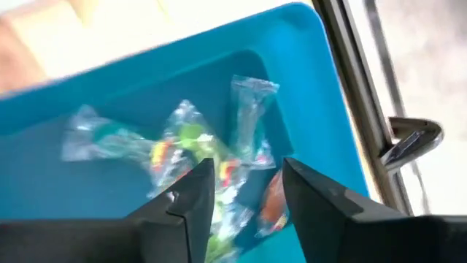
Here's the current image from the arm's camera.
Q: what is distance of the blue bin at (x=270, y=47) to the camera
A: Around 18.5 centimetres
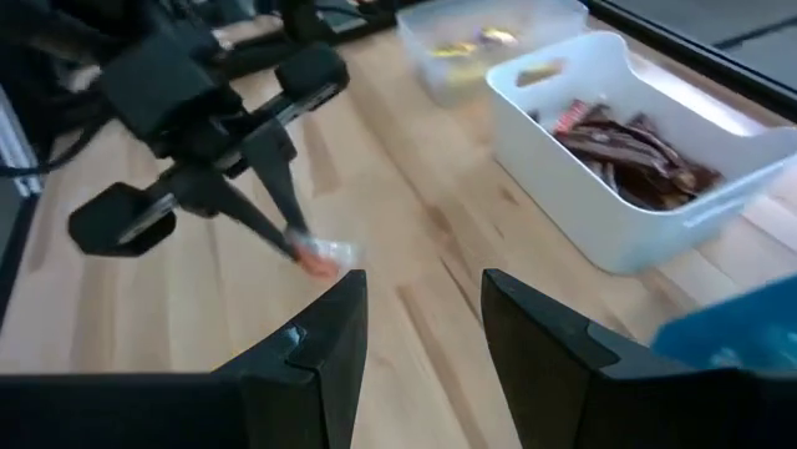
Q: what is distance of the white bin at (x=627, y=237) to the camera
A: Around 26.0 centimetres
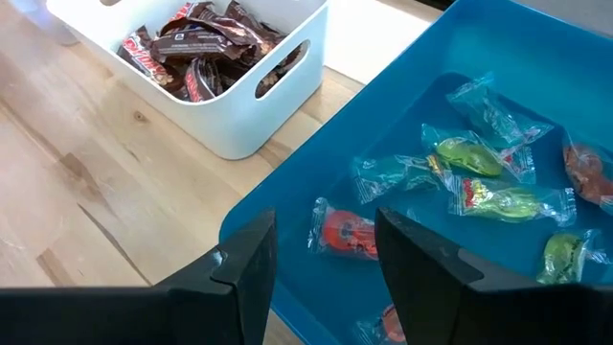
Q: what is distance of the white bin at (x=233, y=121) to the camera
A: Around 20.3 centimetres
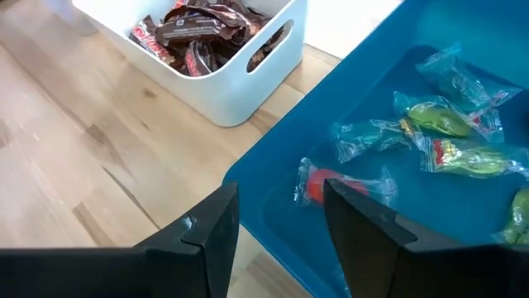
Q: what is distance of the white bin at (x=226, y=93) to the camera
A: Around 20.4 centimetres
